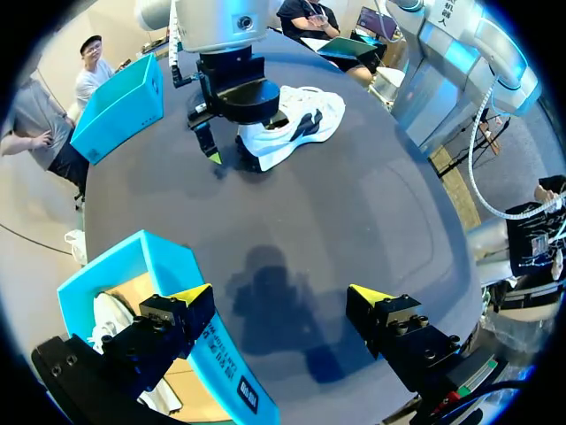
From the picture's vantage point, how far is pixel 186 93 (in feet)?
1.47

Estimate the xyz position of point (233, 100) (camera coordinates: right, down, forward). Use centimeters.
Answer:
(-5.1, -12.2, 16.5)

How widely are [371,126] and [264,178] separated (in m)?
0.34

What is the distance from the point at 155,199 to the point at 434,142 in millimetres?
1097

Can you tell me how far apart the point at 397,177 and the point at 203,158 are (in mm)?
448

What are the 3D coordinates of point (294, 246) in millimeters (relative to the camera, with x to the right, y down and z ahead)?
(23, 52, 320)

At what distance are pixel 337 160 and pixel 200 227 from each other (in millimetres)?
311

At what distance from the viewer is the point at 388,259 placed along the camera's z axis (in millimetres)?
320

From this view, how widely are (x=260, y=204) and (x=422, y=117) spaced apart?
0.79 metres

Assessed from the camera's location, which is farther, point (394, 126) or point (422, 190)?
point (394, 126)

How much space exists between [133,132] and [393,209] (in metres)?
0.72

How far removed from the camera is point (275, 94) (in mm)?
174

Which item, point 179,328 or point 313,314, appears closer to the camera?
point 179,328

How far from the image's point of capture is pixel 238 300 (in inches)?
11.29

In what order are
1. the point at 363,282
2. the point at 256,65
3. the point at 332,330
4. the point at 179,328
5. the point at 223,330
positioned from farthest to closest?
the point at 363,282
the point at 332,330
the point at 223,330
the point at 256,65
the point at 179,328

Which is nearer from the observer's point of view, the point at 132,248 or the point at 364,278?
the point at 132,248

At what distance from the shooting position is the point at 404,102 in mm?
612

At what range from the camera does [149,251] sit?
169 mm

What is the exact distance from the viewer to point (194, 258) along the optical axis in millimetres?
302

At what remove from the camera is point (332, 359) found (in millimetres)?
258

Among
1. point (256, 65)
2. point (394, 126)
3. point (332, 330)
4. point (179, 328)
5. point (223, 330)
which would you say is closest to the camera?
point (179, 328)

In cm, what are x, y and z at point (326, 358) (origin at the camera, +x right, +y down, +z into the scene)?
(8.1, 25.4, 25.8)

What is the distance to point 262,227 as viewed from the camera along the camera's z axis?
32.8 cm
